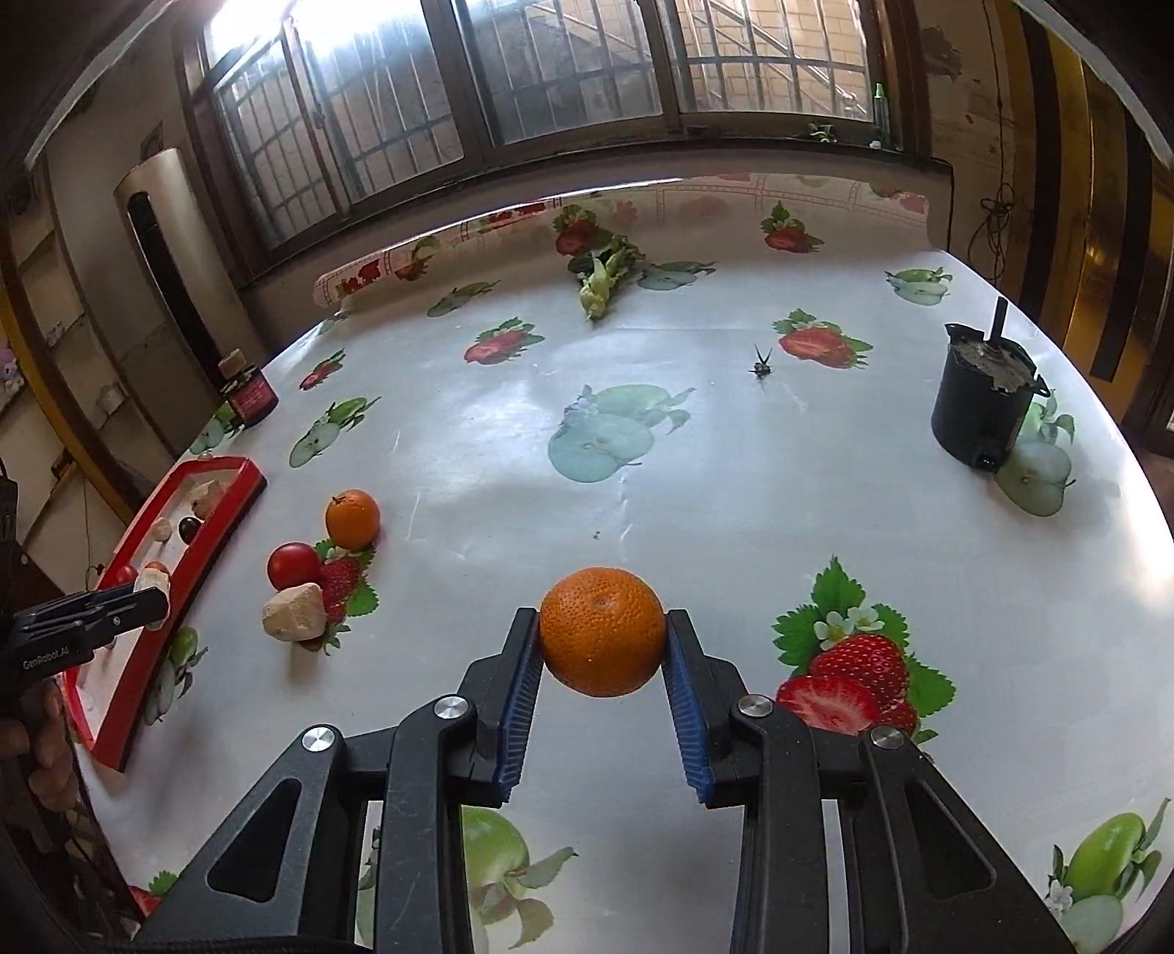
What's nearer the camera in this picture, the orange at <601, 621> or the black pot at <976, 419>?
The orange.
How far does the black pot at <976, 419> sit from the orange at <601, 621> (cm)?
Approx. 22.2 centimeters.
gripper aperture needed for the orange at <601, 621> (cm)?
Approx. 3.2 centimeters.
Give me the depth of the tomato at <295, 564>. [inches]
Approx. 8.3 inches.
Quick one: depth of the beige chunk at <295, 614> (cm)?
Approx. 18.5 centimeters.
